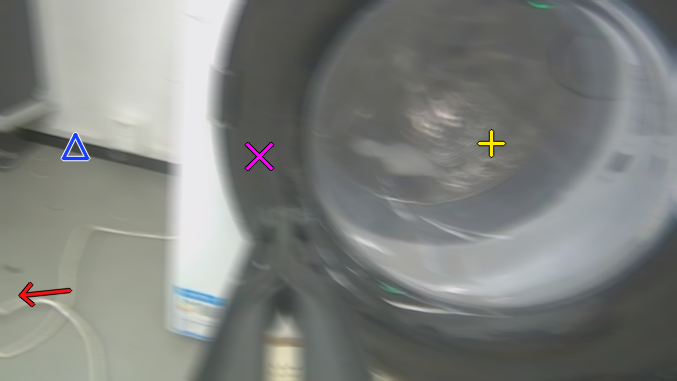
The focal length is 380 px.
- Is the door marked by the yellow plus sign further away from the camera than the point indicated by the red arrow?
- no
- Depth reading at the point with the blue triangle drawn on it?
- approximately 42.2 inches
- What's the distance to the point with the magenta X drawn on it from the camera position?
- approximately 16.6 inches
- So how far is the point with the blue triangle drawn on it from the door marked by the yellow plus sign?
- approximately 46.0 inches
